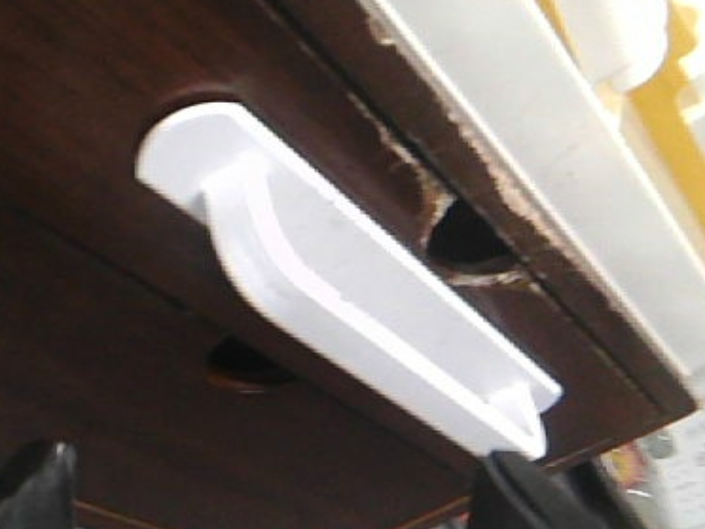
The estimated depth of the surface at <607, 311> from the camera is 31.1 cm.
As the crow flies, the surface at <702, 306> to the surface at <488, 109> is 13.8 cm.
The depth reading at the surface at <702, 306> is 33.2 cm.
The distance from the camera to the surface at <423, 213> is 25.3 cm.
